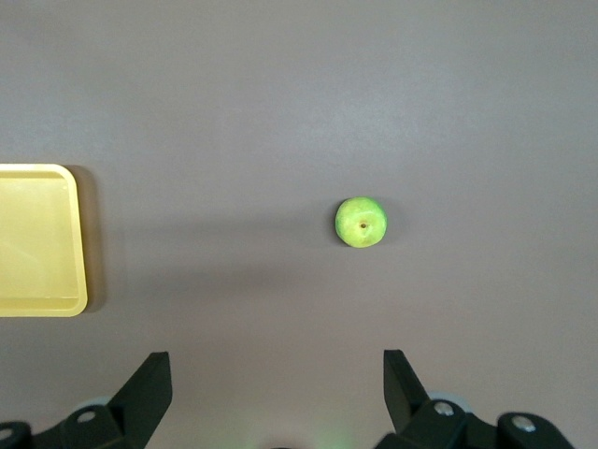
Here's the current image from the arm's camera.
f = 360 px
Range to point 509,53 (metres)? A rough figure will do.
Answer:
Maybe 0.57 metres.
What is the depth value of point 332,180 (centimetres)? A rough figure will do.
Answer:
Roughly 61 centimetres from the viewpoint.
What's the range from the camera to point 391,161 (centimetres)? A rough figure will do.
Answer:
61 centimetres.
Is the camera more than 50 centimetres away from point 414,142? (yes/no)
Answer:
Yes.
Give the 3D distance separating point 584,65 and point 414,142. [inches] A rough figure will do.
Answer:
Looks like 11 inches.
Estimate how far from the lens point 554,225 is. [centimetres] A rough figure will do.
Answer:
Somewhere near 62 centimetres.
